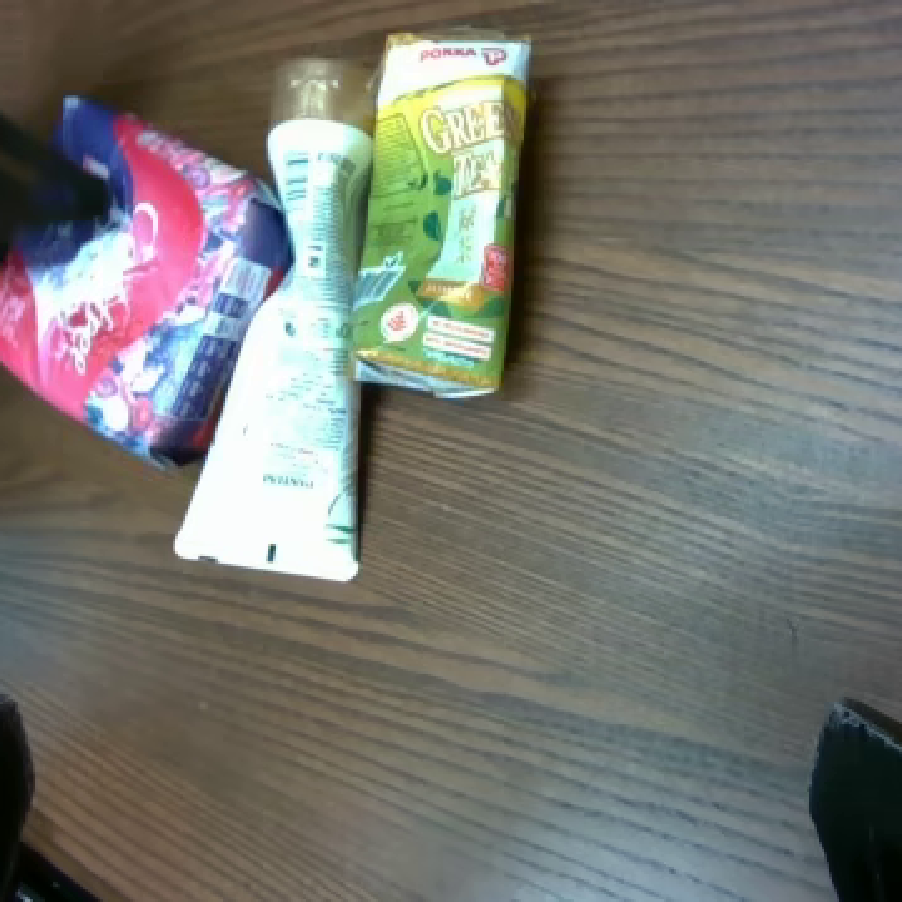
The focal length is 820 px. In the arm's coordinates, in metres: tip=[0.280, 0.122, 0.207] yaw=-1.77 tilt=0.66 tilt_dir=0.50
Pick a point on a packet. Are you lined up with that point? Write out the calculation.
Packet: at (454, 78)
Spot straight below the gripper: (692, 578)
Gap right in the image ≈ -0.071 m
Gap up in the image ≈ 0.176 m
Image right, in the arm's axes = (cos(yaw), sin(yaw)) = (cos(-1.77), sin(-1.77)) = (-0.198, -0.980)
Image up, in the arm's axes = (-sin(yaw), cos(yaw)) = (0.980, -0.198)
Move = gap right × image right + gap up × image up = -0.071 × (-0.198, -0.980) + 0.176 × (0.980, -0.198) = (0.187, 0.035) m
Goal = tip + move = (0.280, 0.122) + (0.187, 0.035) = (0.467, 0.157) m
Length of the move = √(0.187² + 0.035²) = 0.190 m
Lined up (within 0.02 m)? 0.190 ≥ 0.02, so no
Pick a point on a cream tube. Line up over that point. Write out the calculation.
Cream tube: at (269, 522)
Spot straight below the gripper: (692, 578)
Gap right in the image ≈ -0.165 m
Gap up in the image ≈ 0.017 m
Image right, in the arm's axes = (cos(yaw), sin(yaw)) = (cos(-1.77), sin(-1.77)) = (-0.198, -0.980)
Image up, in the arm's axes = (-sin(yaw), cos(yaw)) = (0.980, -0.198)
Move = gap right × image right + gap up × image up = -0.165 × (-0.198, -0.980) + 0.017 × (0.980, -0.198) = (0.049, 0.158) m
Goal = tip + move = (0.280, 0.122) + (0.049, 0.158) = (0.329, 0.280) m
Length of the move = √(0.049² + 0.158²) = 0.165 m
Lined up already (within 0.02 m)? 0.165 ≥ 0.02, so no
